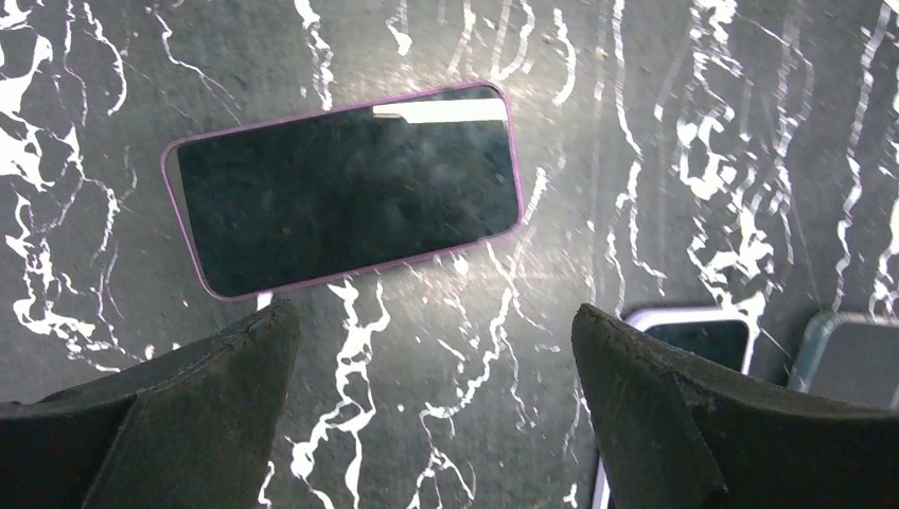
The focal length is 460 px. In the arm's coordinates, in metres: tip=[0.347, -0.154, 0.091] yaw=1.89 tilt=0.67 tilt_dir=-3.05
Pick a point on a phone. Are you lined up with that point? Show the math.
Phone: pixel (366, 186)
Going straight down, the gripper lands at: (408, 261)
Offset right in the picture ~ -0.018 m
Offset up in the picture ~ 0.037 m
Picture right, in the arm's axes = (cos(yaw), sin(yaw)) = (cos(1.89), sin(1.89)) = (-0.314, 0.949)
Picture up, in the arm's axes = (-sin(yaw), cos(yaw)) = (-0.949, -0.314)
Move = offset right * picture right + offset up * picture up = -0.018 * (-0.314, 0.949) + 0.037 * (-0.949, -0.314) = (-0.029, -0.029) m
Goal = tip + move = (0.347, -0.154) + (-0.029, -0.029) = (0.318, -0.183) m
Length of the move = sqrt((-0.029)**2 + (-0.029)**2) = 0.041 m
Lined up (within 0.02 m)? 0.041 >= 0.02, so no
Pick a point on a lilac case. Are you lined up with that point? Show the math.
Lilac case: pixel (470, 84)
Going straight down, the gripper lands at: (408, 261)
Offset right in the picture ~ 0.028 m
Offset up in the picture ~ 0.080 m
Picture right, in the arm's axes = (cos(yaw), sin(yaw)) = (cos(1.89), sin(1.89)) = (-0.314, 0.949)
Picture up, in the arm's axes = (-sin(yaw), cos(yaw)) = (-0.949, -0.314)
Move = offset right * picture right + offset up * picture up = 0.028 * (-0.314, 0.949) + 0.080 * (-0.949, -0.314) = (-0.085, 0.001) m
Goal = tip + move = (0.347, -0.154) + (-0.085, 0.001) = (0.262, -0.153) m
Length of the move = sqrt((-0.085)**2 + 0.001**2) = 0.085 m
Lined up (within 0.02 m)? 0.085 >= 0.02, so no
